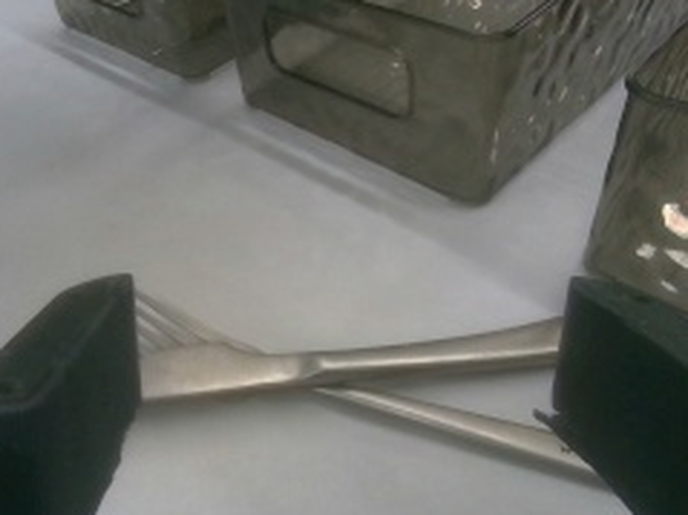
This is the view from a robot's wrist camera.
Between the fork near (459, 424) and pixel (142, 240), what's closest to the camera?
The fork near (459, 424).
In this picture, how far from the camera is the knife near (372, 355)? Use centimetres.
About 20.6 centimetres.
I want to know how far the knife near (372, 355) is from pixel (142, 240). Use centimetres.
About 12.2 centimetres.
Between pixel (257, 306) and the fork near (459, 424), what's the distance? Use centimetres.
About 8.7 centimetres.
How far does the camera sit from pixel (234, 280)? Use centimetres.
About 24.8 centimetres.
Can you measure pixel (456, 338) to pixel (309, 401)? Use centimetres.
About 5.6 centimetres.
